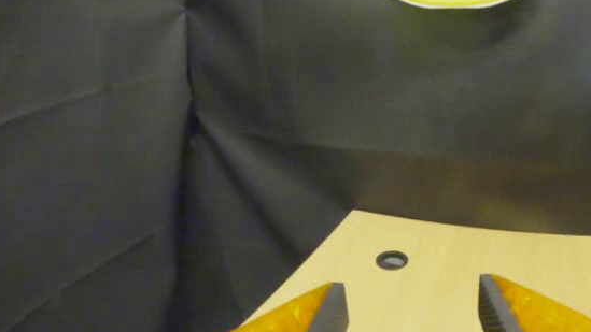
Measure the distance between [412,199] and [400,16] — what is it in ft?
1.35

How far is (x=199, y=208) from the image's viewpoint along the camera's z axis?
98.2cm

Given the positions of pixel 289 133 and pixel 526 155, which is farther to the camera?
pixel 289 133

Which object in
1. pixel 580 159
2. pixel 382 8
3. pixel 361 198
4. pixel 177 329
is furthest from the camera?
pixel 177 329

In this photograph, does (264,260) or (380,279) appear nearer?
(380,279)

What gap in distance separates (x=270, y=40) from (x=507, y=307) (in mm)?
738

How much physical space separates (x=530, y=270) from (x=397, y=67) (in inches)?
19.35

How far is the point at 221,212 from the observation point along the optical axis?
97.7 cm

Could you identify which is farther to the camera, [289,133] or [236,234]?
[236,234]

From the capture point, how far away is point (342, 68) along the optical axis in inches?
25.49

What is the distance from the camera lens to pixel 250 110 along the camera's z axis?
825 mm

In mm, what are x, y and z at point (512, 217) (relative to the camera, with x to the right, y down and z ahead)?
(407, 125, 560)

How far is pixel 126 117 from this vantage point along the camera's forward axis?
0.74 meters

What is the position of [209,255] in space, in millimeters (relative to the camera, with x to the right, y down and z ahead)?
(-280, 309, 1021)

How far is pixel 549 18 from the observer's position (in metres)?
0.40

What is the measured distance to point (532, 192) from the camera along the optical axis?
1.706 feet

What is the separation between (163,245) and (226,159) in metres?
0.32

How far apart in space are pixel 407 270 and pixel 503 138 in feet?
1.06

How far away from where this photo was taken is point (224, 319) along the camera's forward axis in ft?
3.51

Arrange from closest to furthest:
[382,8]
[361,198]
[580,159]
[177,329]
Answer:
[580,159], [382,8], [361,198], [177,329]

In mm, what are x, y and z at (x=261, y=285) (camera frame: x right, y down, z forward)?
(-130, 420, 1030)

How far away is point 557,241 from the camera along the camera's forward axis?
521mm

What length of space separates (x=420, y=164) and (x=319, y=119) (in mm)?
238
